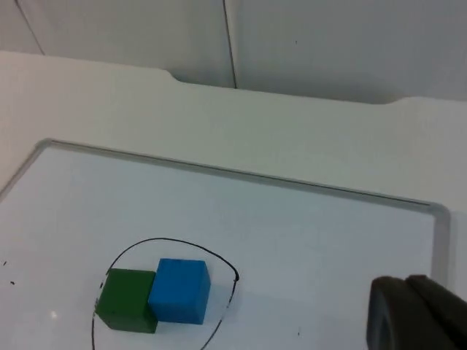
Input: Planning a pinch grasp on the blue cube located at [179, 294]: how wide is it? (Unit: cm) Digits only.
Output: 6.2
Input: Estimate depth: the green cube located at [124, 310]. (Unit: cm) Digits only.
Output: 43.7
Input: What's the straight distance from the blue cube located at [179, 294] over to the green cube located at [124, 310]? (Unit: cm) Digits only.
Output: 5.5
